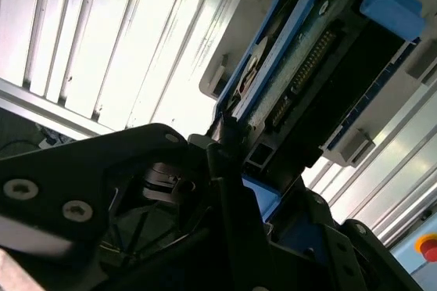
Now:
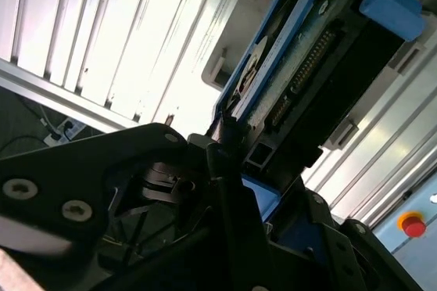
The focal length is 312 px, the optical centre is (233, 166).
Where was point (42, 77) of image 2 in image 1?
[21, 87]
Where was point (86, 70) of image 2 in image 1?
[70, 78]
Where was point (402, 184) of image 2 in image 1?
[421, 202]
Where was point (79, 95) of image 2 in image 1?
[63, 106]
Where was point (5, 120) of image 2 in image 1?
out of view
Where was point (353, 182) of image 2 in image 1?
[367, 200]
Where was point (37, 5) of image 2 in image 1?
[13, 6]
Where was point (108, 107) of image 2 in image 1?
[95, 120]
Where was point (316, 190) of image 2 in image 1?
hidden
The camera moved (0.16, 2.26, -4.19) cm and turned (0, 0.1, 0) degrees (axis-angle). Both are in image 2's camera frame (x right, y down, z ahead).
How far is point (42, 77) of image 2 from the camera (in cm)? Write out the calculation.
Same point in image 1: (21, 87)
Lens distortion: small
Without the rotation = (21, 87) rotated by (0, -0.1, 0) degrees = (20, 87)
Disparity in x = 20 - 42 = -22 px
Pixels from centre = 20 - 233 = -213 px
Depth = (focal length * move right - pixels from centre * move ahead) / disparity = (312 * 0.16 - (-213) * (-4.19)) / (-22) = (49.92 - 892.47) / (-22) = -842.55 / (-22) = 38.3 cm
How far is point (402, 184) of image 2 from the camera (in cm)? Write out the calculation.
Same point in image 1: (421, 202)
Lens distortion: small
Without the rotation = (421, 202) rotated by (0, -0.1, 0) degrees = (420, 202)
Disparity in x = 420 - 402 = 18 px
Pixels from centre = 420 - 233 = 187 px
Depth = (focal length * move right - pixels from centre * move ahead) / disparity = (312 * 0.16 - 187 * (-4.19)) / 18 = (49.92 - (-783.53)) / 18 = 833.45 / 18 = 46.3 cm
